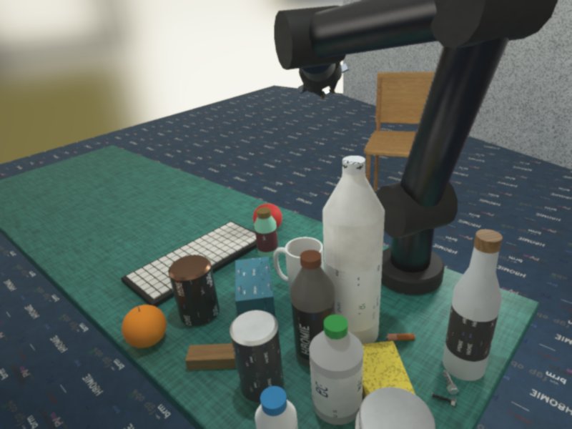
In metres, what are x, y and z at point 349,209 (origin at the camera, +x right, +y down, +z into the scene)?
(0.086, -0.007, 0.552)

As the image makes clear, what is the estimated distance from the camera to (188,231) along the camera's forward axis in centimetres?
103.7

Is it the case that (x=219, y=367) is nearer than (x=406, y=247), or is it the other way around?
(x=219, y=367)

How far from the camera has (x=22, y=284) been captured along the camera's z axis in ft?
7.64

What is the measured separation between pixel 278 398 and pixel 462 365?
288mm

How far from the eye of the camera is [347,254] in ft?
1.89

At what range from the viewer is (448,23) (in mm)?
497

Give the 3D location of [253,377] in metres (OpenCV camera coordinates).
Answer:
(-0.044, 0.223, 0.560)

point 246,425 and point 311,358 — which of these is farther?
point 246,425

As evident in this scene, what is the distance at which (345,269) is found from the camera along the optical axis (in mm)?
589

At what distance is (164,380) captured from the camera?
637 millimetres

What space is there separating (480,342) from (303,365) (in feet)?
0.85

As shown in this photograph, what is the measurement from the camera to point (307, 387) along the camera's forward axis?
607mm

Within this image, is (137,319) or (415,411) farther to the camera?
(137,319)

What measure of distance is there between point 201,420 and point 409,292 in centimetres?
42.1

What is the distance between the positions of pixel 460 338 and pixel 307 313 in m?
0.21

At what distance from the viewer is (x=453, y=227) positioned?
8.332 feet
